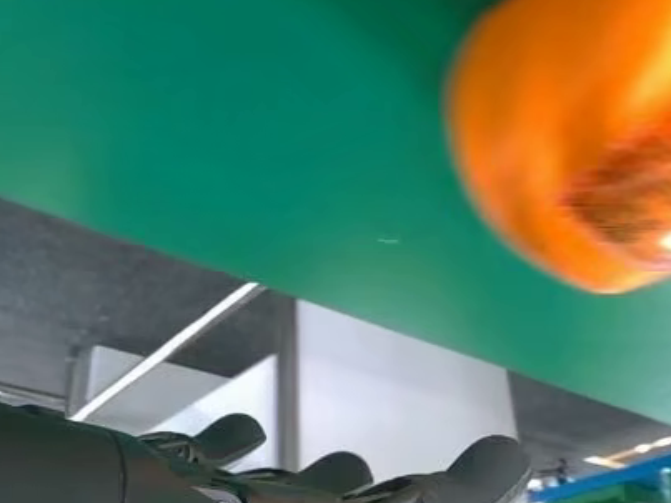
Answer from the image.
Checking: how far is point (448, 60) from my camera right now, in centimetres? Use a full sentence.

From the lens, point (448, 60) is about 23.1cm away.

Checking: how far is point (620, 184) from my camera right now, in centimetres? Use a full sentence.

From the lens, point (620, 184) is about 17.4cm away.

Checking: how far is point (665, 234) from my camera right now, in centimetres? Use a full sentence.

From the lens, point (665, 234) is about 18.3cm away.

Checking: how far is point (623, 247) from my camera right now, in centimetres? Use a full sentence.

From the lens, point (623, 247) is about 18.8cm away.

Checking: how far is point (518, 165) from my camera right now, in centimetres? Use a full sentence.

From the lens, point (518, 165) is about 18.6cm away.

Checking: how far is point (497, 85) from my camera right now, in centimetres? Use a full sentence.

From the lens, point (497, 85) is about 19.0cm away.

